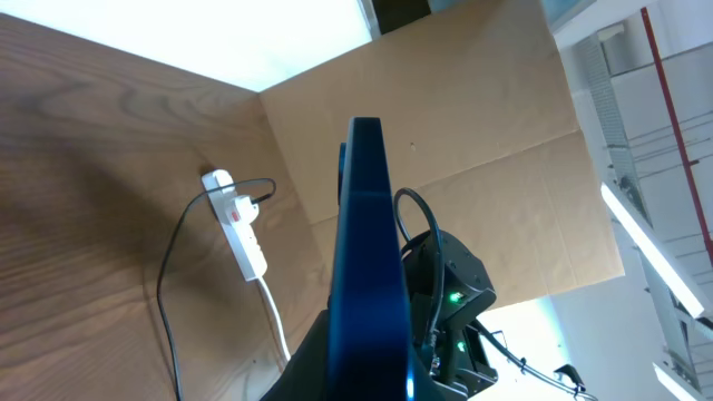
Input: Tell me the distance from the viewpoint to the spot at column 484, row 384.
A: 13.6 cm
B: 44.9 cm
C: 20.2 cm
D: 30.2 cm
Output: D: 30.2 cm
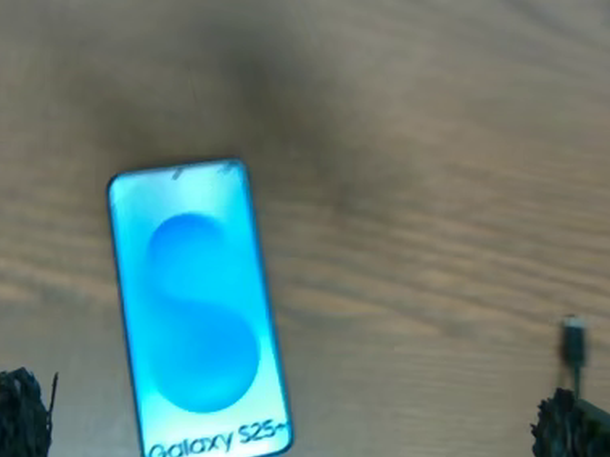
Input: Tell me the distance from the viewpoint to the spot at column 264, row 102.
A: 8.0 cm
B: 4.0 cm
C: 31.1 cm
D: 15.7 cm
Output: C: 31.1 cm
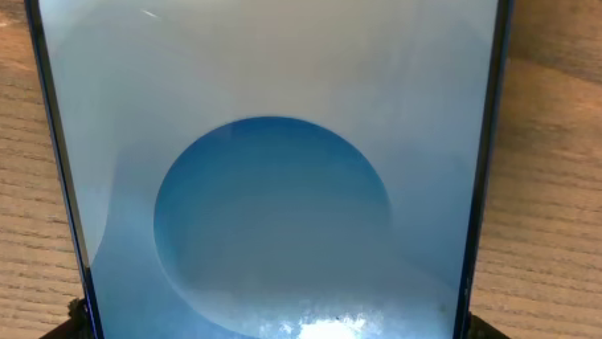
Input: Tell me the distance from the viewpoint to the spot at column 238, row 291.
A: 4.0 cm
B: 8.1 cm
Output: B: 8.1 cm
